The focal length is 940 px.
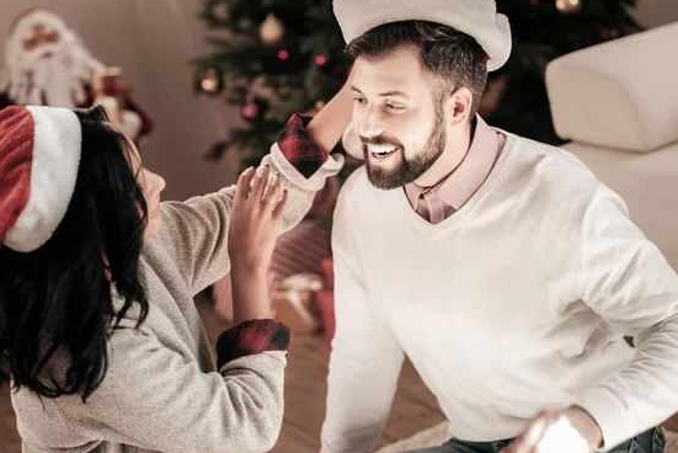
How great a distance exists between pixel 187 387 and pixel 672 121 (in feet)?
4.86

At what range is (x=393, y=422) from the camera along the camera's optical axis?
2308 mm

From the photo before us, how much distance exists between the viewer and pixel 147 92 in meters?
3.67

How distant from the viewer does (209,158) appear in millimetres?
3158

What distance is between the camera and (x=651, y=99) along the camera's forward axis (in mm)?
2163

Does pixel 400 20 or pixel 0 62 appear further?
pixel 0 62

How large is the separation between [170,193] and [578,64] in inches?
79.4

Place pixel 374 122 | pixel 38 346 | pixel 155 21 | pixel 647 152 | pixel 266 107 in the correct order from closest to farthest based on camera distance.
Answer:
pixel 38 346, pixel 374 122, pixel 647 152, pixel 266 107, pixel 155 21

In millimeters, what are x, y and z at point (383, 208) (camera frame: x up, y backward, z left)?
(28, -1466, -69)

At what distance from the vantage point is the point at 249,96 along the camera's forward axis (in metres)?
3.04

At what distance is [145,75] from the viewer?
3652 mm

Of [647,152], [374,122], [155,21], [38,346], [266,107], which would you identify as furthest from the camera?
[155,21]

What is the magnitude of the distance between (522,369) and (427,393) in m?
1.05

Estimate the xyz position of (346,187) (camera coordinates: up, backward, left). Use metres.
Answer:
(0.06, -1.54, -0.01)

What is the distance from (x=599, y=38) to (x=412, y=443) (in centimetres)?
140

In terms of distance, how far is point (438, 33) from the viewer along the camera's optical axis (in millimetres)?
1290

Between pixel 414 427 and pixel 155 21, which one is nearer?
pixel 414 427

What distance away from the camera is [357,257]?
1.53 meters

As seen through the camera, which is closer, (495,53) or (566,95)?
(495,53)

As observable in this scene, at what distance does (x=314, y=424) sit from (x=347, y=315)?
0.88m

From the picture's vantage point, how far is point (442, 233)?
1.38 metres

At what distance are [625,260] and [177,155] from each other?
9.03ft

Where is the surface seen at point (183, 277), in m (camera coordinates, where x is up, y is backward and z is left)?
(-0.08, -1.42, 0.24)
